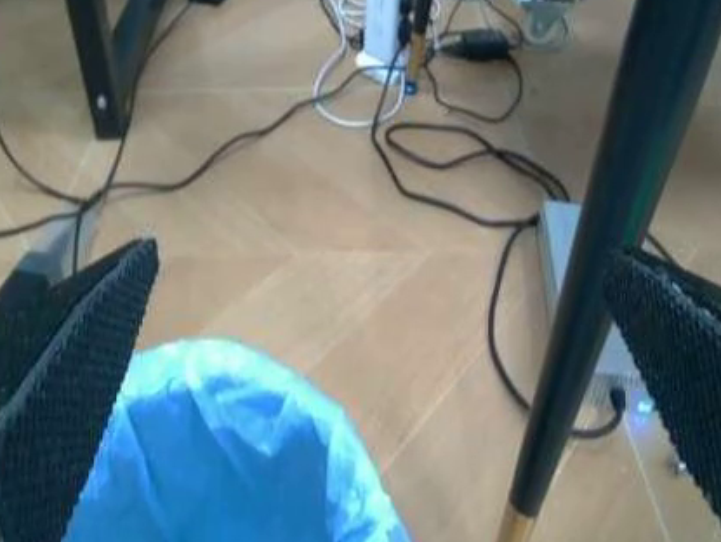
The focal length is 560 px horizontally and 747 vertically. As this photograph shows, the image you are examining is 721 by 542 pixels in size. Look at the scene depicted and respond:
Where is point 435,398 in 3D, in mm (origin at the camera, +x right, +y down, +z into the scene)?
(91, 117, 692)

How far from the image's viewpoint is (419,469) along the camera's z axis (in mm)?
634

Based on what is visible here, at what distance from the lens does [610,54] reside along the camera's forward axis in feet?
4.082

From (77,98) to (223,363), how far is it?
0.924 meters

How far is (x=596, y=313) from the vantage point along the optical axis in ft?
1.290

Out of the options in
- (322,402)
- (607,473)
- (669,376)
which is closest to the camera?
(669,376)

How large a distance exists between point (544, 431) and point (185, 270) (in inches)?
21.85

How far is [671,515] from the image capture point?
0.611 metres

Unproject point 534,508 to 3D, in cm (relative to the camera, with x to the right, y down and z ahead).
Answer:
(14.8, 15.1, 48.6)

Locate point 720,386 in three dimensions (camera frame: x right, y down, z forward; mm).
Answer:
(59, 14, 94)

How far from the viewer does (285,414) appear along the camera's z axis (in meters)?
0.370

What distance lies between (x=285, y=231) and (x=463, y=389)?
33.4 centimetres

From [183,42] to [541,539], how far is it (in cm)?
107.5

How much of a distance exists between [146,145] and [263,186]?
0.250 m

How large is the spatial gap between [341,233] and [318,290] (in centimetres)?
10.2

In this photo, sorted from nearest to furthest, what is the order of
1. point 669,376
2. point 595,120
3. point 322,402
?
point 669,376
point 322,402
point 595,120

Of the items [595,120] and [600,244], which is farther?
[595,120]

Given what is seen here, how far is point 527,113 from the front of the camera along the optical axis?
42.77 inches

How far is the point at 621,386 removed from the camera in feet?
2.196

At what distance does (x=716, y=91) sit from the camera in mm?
1149

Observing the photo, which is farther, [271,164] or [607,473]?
[271,164]

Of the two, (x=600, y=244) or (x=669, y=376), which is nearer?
(x=669, y=376)

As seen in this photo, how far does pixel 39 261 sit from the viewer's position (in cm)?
78.4
